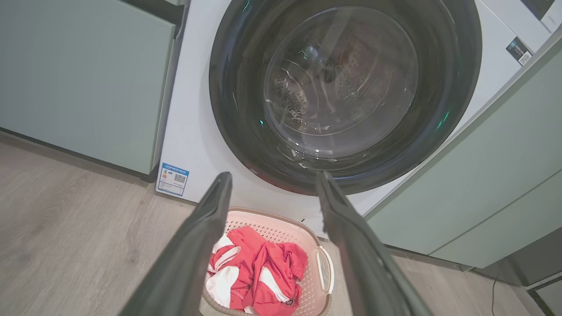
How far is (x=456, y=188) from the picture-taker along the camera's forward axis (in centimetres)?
60.4

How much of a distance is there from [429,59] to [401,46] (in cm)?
5.2

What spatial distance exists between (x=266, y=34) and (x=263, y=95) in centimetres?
11.7

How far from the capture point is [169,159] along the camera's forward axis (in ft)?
1.770

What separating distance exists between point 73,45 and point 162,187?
379 mm

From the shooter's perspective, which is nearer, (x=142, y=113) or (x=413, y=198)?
(x=142, y=113)

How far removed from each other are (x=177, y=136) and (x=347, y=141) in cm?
39.7

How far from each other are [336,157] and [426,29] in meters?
0.294

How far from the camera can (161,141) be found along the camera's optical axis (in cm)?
51.9

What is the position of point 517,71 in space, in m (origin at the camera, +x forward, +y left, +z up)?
(0.392, -0.458, 0.157)

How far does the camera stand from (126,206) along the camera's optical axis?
23.20 inches

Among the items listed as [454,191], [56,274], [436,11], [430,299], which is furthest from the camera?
[430,299]

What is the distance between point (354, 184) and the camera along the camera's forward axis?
523mm

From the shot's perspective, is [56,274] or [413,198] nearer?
[56,274]

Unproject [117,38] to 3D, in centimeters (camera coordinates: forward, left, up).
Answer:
(36.6, 28.3, 20.0)

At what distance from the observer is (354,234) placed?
7.0 centimetres

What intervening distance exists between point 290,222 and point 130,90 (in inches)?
18.99

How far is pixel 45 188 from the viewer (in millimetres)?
532

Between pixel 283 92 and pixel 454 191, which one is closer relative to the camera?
pixel 283 92

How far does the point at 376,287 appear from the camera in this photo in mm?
56

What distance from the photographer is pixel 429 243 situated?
2.654ft

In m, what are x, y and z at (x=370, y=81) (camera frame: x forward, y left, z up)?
(0.426, -0.177, 0.141)

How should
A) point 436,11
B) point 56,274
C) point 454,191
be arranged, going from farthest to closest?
1. point 454,191
2. point 56,274
3. point 436,11
